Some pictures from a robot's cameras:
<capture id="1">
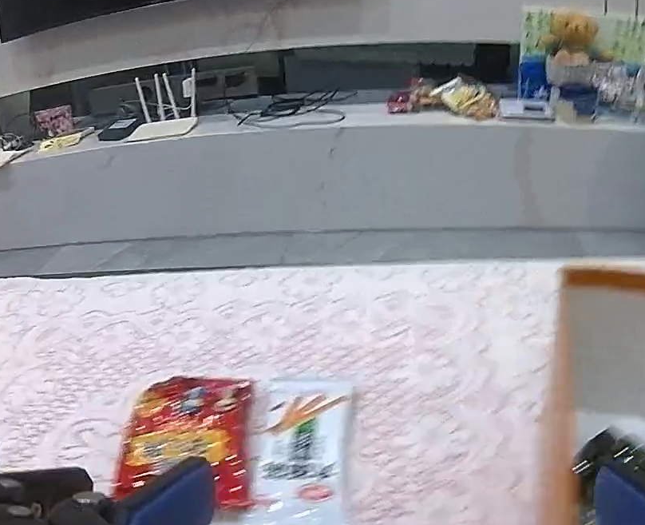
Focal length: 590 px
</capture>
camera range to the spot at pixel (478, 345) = 46.4cm.
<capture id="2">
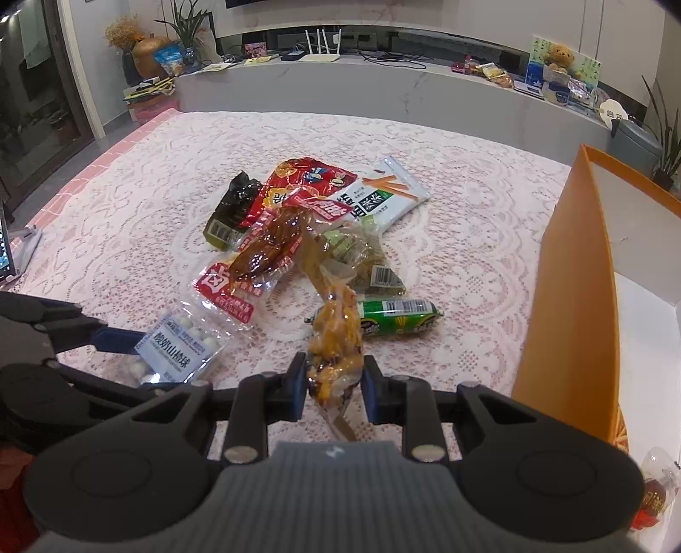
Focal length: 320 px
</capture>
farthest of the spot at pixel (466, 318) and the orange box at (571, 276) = The spot at pixel (466, 318).
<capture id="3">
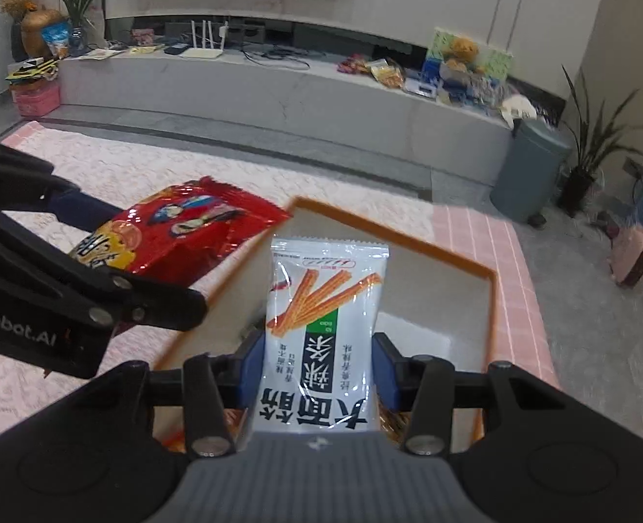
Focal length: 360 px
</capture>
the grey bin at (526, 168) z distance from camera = 121.6cm.
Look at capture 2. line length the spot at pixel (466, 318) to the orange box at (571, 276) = 8.9cm.
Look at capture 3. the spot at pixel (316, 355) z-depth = 12.6cm.
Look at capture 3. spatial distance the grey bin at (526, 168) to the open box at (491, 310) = 119.3cm.
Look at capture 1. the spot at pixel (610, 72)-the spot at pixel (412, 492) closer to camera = The spot at pixel (412, 492).
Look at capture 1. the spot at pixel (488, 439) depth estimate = 36.8cm.
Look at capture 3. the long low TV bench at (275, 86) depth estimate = 143.8cm.
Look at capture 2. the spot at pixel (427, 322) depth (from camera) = 20.9cm.
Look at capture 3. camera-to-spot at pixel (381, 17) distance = 134.7cm.
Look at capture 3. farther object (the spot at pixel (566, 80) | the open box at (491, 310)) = The spot at pixel (566, 80).
